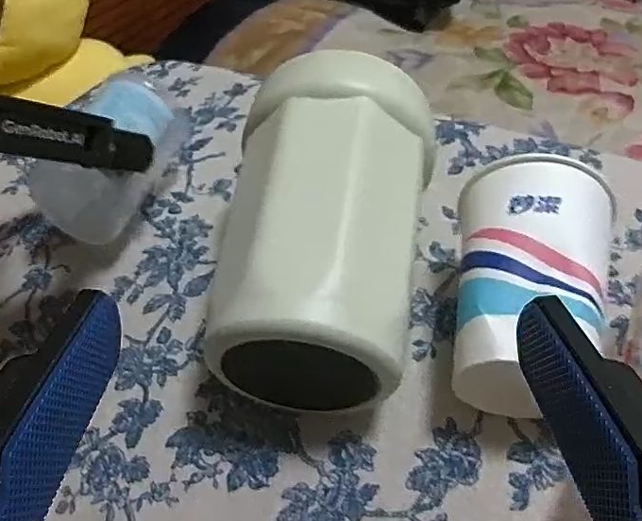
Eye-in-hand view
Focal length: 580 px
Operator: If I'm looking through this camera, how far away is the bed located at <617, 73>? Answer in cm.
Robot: 87.4
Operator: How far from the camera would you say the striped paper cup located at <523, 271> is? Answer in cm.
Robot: 19.1
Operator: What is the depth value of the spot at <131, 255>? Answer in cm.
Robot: 28.5
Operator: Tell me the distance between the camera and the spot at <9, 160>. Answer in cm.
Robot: 35.0
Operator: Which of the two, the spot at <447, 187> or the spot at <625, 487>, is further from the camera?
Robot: spot at <447, 187>
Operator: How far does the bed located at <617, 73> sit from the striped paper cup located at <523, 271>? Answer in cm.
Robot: 87.3
